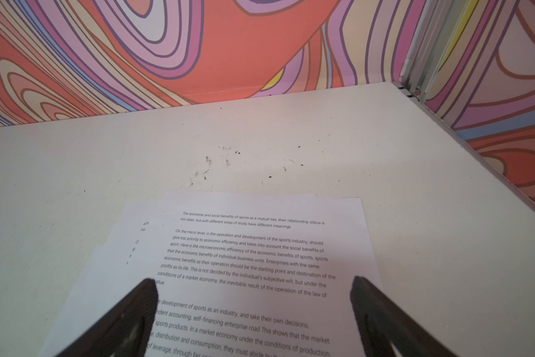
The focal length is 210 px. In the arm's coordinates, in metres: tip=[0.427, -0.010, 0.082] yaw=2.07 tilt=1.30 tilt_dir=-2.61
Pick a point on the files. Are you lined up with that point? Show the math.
Files: pixel (255, 252)
Where the gripper would land if it went straight down: (263, 331)
Error right in the picture ≈ -0.004 m
Error up in the picture ≈ 0.055 m
Picture right, in the arm's axes = (cos(yaw), sin(yaw)) = (cos(2.07), sin(2.07)) = (-0.479, 0.878)
Picture up, in the arm's axes = (-sin(yaw), cos(yaw)) = (-0.878, -0.479)
Move = error right × picture right + error up × picture up = -0.004 × (-0.479, 0.878) + 0.055 × (-0.878, -0.479) = (-0.046, -0.030) m
Goal = tip + move = (0.427, -0.010) + (-0.046, -0.030) = (0.381, -0.040) m
Distance to move = √((-0.046)² + (-0.030)²) = 0.055 m
Lined up (within 0.02 m)? 0.055 ≥ 0.02, so no
